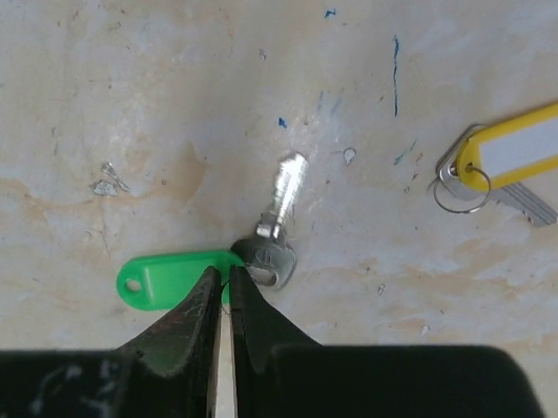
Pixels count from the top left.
Operator: To end up at the small silver key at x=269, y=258, should the yellow tag be nudged left or right?
Robot: left
Operator: would the gripper's fingertips end up beyond the yellow tag after going 1cm forward? (yes/no)
Robot: no
Operator: To drag the small silver key across to the yellow tag, does it go up or down in the image?
Robot: up
